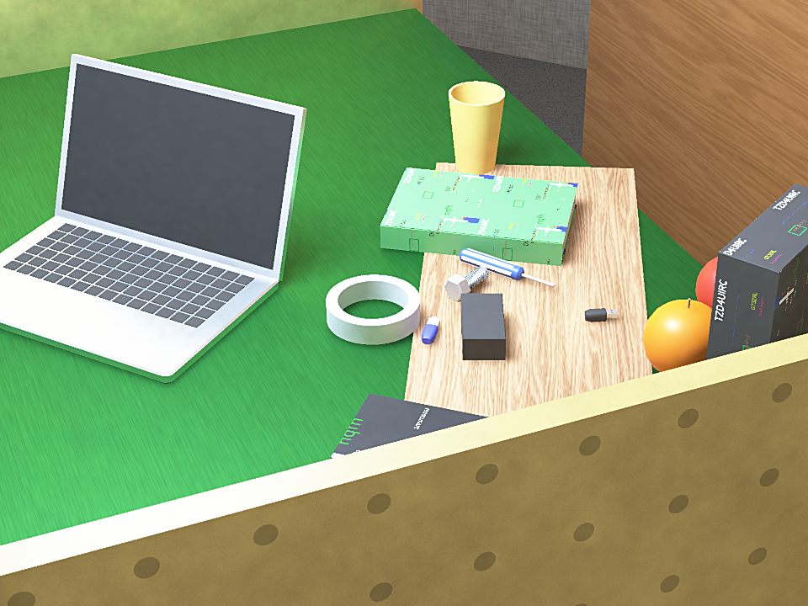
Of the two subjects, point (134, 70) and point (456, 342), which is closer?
point (456, 342)

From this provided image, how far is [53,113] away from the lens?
83.15 inches

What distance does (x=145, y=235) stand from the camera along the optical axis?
179.8cm

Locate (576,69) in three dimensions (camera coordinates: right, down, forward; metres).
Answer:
(0.466, -0.633, 4.242)

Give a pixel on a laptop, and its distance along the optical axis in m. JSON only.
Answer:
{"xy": [156, 220], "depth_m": 1.787}

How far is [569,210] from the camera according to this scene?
1809 millimetres

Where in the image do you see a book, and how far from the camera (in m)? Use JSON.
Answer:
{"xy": [481, 215], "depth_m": 1.801}

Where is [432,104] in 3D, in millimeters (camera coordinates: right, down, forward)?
(38, -269, 2123)

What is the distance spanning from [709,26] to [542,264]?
652 mm

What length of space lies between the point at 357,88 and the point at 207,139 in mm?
471

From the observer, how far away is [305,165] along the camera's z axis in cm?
197.9

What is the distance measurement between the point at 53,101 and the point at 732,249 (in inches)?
43.22

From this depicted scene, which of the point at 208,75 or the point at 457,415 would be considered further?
the point at 208,75

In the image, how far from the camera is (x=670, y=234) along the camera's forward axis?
2477 millimetres

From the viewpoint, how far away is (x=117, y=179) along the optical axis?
1803 millimetres

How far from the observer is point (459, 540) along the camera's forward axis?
80.3cm

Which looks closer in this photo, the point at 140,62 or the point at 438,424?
the point at 438,424

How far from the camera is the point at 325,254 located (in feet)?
5.89

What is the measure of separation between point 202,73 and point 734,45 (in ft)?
2.46
